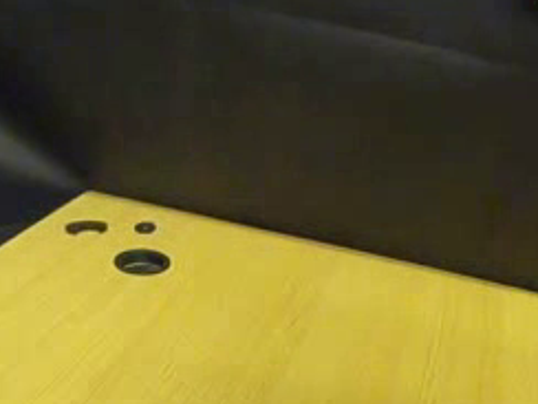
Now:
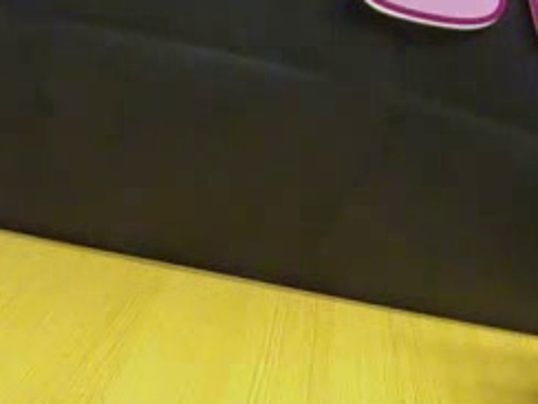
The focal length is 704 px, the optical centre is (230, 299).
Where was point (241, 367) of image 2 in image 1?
[417, 350]
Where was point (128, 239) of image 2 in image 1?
[307, 222]
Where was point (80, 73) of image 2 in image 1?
[264, 59]
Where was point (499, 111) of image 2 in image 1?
out of view
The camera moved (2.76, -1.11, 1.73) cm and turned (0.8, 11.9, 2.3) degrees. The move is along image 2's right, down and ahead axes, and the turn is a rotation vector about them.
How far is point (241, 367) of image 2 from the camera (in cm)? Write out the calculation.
Same point in image 1: (417, 350)
Lens distortion: too large to triangulate
Depth by eye ≈ 58.4 cm
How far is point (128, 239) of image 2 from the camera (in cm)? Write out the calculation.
Same point in image 1: (307, 222)
Lens distortion: too large to triangulate
Depth by eye ≈ 69.9 cm
